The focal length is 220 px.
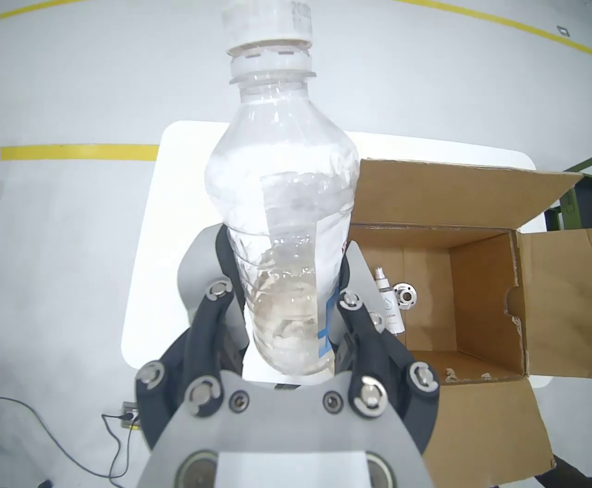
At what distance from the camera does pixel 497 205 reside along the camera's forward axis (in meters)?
0.296

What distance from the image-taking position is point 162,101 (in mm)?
1262

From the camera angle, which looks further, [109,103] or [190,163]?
[109,103]

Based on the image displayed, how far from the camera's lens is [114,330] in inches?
40.08

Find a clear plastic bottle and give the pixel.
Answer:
(282, 195)

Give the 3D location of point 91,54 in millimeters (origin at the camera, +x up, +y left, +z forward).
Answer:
(1300, 1325, 1326)

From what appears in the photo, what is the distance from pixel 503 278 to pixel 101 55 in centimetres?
231.1

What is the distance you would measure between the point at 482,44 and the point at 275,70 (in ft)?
8.033

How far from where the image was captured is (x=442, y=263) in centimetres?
49.4

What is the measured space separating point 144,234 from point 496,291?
0.722 meters

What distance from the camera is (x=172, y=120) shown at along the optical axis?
4.068ft

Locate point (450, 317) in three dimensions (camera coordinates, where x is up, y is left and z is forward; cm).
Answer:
(-15.5, -35.7, 47.2)

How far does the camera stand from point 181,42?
1.348 m

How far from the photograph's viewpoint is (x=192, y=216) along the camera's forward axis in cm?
51.0

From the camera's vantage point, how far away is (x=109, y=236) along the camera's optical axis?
1103mm

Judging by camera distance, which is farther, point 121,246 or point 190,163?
point 121,246

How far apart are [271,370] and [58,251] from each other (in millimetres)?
1364

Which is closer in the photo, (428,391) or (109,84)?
(428,391)
